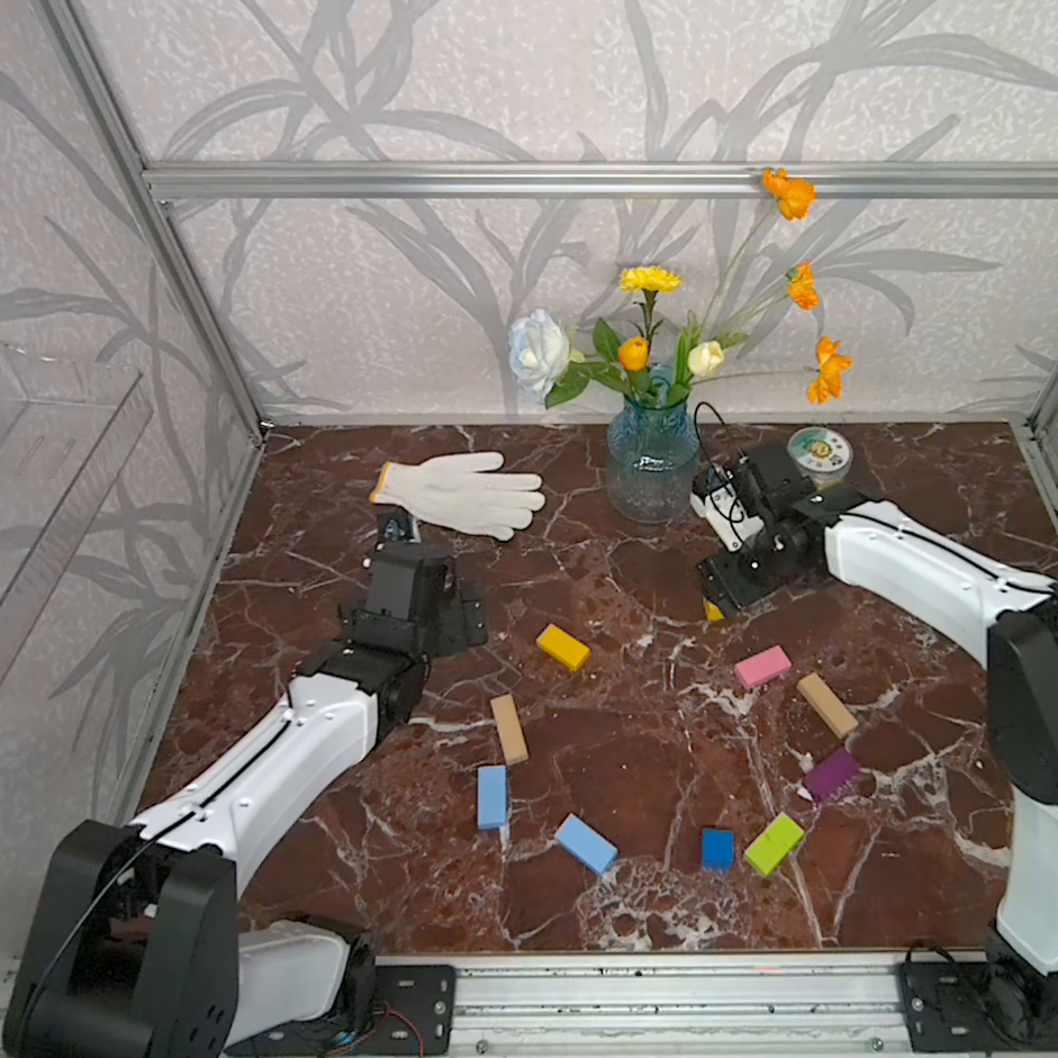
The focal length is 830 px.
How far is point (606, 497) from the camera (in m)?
1.13
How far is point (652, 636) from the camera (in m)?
1.01
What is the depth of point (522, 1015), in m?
0.76
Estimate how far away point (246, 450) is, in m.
1.27
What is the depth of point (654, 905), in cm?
81.3
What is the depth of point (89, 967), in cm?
43.8
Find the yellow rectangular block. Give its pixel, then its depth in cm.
(566, 651), 98.8 cm
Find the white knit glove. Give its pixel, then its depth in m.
(473, 493), 1.146 m
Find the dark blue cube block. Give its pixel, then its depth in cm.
(719, 847), 84.9 cm
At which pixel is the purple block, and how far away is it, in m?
(829, 778), 0.894 m
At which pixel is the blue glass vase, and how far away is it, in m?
(654, 453), 1.033 m
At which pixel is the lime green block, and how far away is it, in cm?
(780, 838), 84.7 cm
